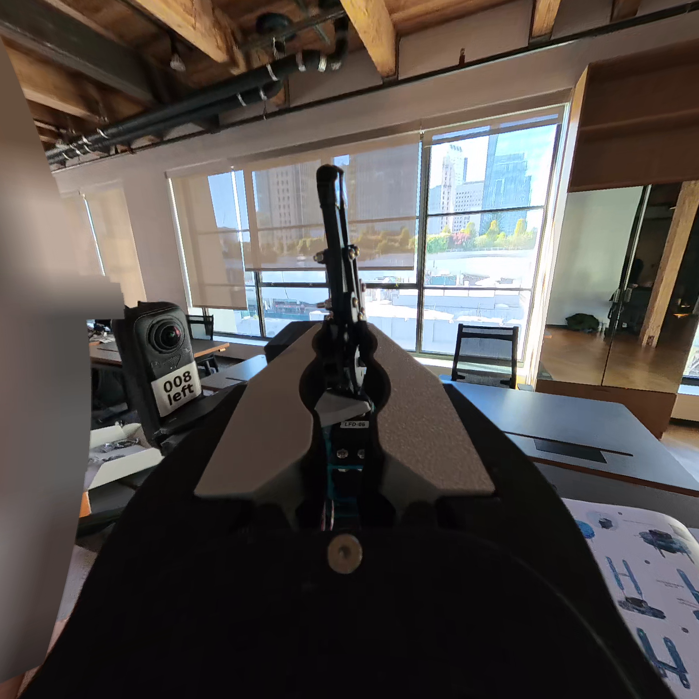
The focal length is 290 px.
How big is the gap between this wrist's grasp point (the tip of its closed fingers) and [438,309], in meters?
3.582

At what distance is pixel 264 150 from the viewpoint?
11.490ft

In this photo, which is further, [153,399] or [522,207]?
[522,207]

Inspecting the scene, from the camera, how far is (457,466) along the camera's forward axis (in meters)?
0.069

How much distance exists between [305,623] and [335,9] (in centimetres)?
333.3

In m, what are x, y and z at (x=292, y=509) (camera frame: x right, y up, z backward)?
(-0.014, -0.040, -0.074)

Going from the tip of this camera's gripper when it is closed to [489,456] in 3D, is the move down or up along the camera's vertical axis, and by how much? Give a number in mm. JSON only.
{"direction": "down", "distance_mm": 39}

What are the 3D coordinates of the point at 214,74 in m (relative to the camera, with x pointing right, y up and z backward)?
(-1.433, 2.914, -3.108)

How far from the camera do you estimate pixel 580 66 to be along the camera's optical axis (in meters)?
2.279

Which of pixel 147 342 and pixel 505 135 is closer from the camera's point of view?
pixel 147 342

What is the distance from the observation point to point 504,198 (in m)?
2.966

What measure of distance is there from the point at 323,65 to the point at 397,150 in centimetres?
112.9

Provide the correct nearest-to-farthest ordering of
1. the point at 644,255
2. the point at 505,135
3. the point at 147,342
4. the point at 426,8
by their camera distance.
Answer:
the point at 147,342 → the point at 644,255 → the point at 426,8 → the point at 505,135

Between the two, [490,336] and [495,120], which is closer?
[490,336]

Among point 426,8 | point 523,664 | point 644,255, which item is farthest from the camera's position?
point 426,8

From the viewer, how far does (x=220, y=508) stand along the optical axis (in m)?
0.061

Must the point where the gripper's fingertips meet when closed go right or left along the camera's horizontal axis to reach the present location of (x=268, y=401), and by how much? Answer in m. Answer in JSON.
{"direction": "left", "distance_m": 0.023}

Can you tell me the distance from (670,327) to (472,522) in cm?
326.3

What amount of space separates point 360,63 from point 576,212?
2.472 m

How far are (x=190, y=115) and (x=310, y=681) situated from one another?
13.899ft

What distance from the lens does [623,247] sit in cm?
223.3

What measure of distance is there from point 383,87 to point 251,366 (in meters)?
2.597

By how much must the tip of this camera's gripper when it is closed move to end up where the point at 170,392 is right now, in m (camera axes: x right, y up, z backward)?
(-0.133, -0.046, -0.067)

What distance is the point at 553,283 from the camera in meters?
2.470

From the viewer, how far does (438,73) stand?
7.552 feet

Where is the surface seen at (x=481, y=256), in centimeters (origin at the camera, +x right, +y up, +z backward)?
(143.7, 101.6, -320.3)

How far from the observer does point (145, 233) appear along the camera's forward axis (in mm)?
4729
